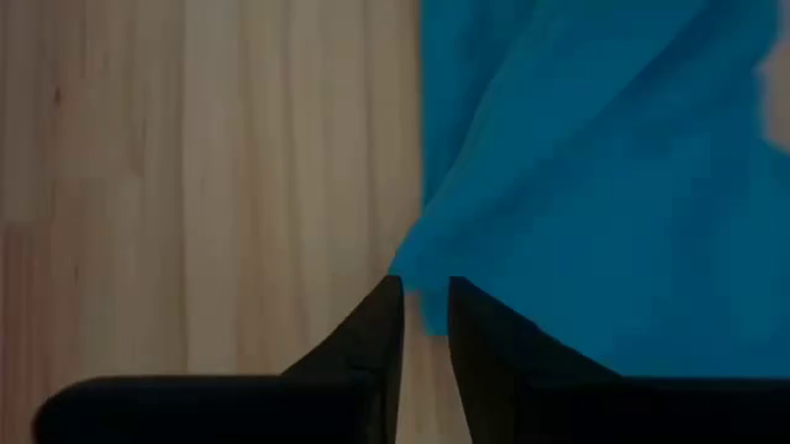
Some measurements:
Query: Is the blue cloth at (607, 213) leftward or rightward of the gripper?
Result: right
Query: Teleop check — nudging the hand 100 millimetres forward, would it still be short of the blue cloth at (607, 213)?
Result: no
